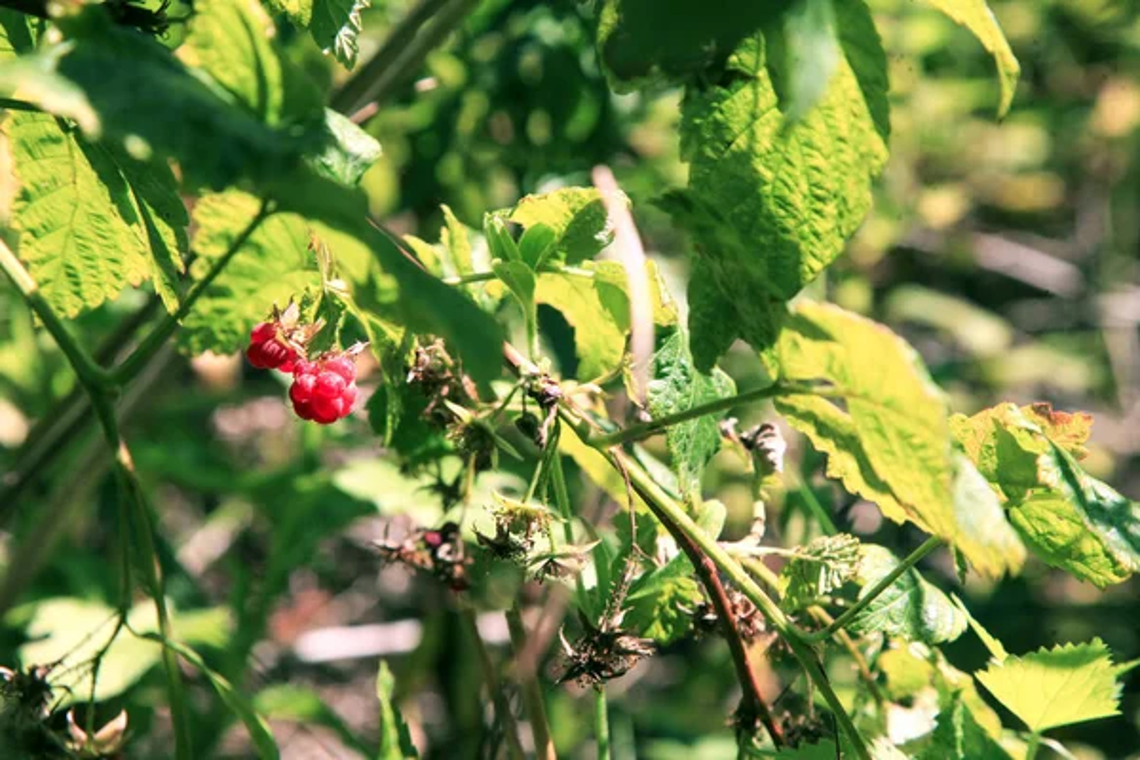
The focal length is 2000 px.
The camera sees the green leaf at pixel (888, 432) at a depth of 0.34 m.
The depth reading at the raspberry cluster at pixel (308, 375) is 0.41 m.
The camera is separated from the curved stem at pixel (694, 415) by 0.36 m.
